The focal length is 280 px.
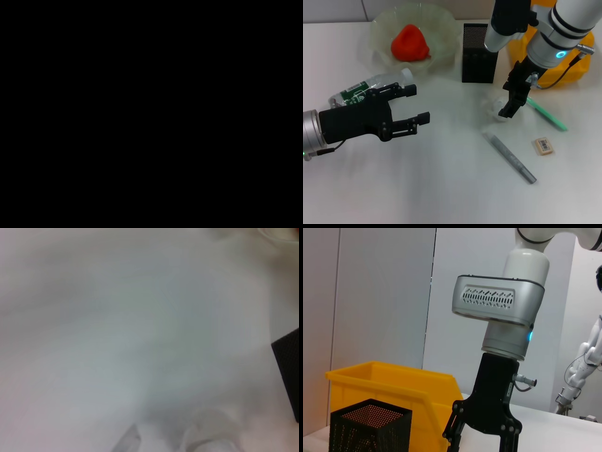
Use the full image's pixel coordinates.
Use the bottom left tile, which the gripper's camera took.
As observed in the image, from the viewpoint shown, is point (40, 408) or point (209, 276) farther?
point (209, 276)

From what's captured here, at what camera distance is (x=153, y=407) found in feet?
0.77

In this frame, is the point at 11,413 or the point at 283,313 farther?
the point at 283,313

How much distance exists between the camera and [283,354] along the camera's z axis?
23.8 cm

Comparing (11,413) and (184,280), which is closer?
(11,413)

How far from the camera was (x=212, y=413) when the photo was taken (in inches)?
9.34

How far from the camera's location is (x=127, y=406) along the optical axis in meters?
0.23

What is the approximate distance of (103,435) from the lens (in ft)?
0.75

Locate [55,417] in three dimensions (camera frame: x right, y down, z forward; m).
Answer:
(-0.079, 0.062, 0.230)

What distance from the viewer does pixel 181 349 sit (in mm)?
250

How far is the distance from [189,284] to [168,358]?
2.91 inches

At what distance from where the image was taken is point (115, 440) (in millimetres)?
228

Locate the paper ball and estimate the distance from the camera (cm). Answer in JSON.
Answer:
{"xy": [210, 433], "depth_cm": 23.3}

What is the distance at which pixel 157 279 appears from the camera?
26.6 centimetres

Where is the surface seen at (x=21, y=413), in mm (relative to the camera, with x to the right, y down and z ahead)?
(-105, 59, 230)

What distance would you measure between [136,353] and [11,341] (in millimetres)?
107

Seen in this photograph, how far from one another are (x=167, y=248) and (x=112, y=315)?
0.09m

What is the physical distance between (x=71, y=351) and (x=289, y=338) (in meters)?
0.18
